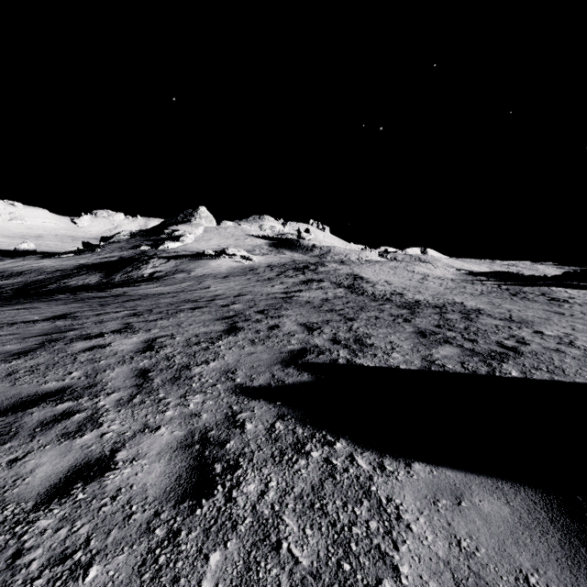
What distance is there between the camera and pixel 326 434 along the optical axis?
3.30 m

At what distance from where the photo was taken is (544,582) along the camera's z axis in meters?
1.82

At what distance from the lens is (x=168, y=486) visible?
250cm

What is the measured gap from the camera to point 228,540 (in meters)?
2.04

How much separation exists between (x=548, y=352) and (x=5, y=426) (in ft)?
31.7

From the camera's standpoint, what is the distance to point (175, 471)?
267 centimetres

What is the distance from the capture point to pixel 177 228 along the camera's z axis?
229ft

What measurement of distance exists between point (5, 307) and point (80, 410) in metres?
10.6

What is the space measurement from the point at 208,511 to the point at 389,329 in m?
7.25

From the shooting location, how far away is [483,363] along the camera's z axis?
5.82 m

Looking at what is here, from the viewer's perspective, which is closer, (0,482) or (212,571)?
(212,571)

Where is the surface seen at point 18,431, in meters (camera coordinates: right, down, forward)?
(-2.97, 1.49, 3.17)

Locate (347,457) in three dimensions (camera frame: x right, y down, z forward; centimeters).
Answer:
(53, 163, 292)

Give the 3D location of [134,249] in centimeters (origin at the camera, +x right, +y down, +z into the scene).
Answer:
(-2909, -796, 5366)

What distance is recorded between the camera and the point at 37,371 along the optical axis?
15.6 ft

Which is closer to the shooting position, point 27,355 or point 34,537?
point 34,537

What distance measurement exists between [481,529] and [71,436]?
3885mm

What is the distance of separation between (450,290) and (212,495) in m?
25.4

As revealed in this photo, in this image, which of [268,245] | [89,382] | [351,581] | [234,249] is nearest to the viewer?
[351,581]

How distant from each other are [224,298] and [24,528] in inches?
479

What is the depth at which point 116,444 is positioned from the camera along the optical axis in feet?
9.93

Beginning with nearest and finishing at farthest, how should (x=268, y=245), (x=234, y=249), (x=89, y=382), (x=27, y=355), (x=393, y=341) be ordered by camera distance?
1. (x=89, y=382)
2. (x=27, y=355)
3. (x=393, y=341)
4. (x=234, y=249)
5. (x=268, y=245)

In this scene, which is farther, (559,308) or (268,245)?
(268,245)
